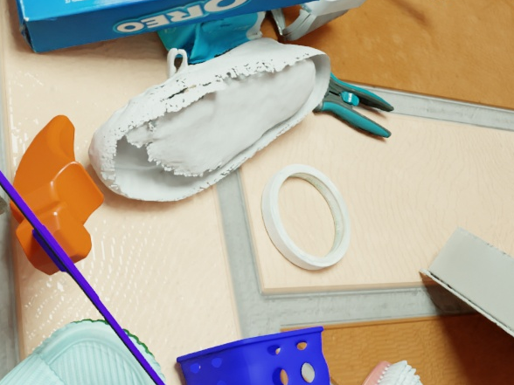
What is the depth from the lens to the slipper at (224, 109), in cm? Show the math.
Opposite edges: (108, 189), (304, 45)
Actual size across the view ~ 19.6 cm
Size in pixels = sqrt((304 - 108)**2 + (189 - 45)**2) = 243 px
Focal length ~ 800 px
Distance = focal length * actual size / size in pixels = 800 * 19.6 / 243 = 64.5 cm
